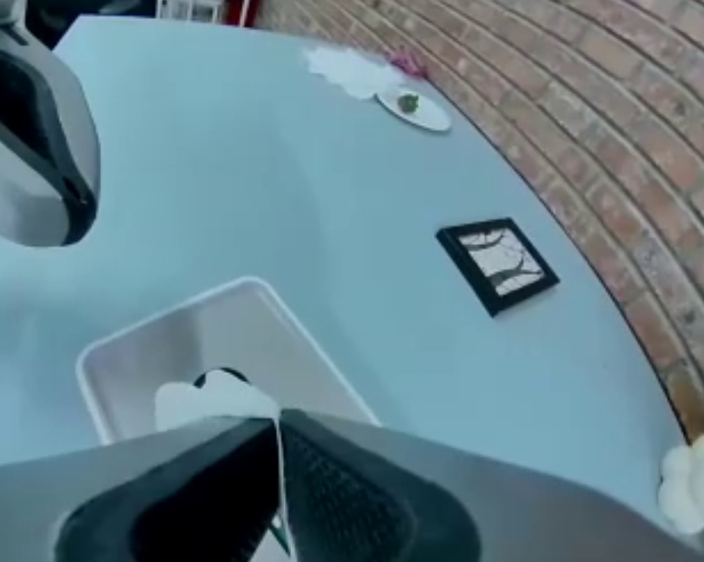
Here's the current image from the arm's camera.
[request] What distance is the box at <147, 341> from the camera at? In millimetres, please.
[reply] 166 mm
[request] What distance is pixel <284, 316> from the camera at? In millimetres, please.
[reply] 214 mm
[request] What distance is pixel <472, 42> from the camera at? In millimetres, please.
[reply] 658 mm
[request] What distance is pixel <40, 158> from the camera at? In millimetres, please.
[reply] 84 mm
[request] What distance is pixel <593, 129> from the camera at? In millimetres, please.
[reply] 495 mm
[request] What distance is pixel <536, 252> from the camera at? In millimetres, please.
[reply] 462 mm
